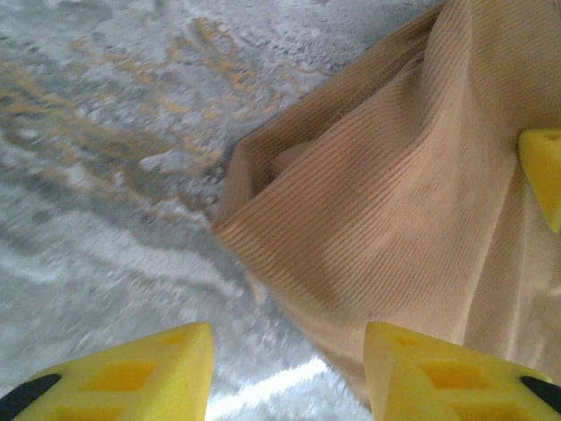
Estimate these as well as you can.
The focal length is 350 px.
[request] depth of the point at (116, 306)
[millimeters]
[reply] 123 millimeters from the camera.
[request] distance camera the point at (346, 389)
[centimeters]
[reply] The point at (346, 389) sits about 16.5 centimeters away.
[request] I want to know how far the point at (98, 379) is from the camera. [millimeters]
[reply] Close to 66 millimeters.
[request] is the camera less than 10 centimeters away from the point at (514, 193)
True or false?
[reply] False
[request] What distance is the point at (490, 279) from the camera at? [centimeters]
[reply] The camera is 16.9 centimeters from the point at (490, 279).
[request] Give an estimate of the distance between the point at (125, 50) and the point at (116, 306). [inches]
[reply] 3.4 inches
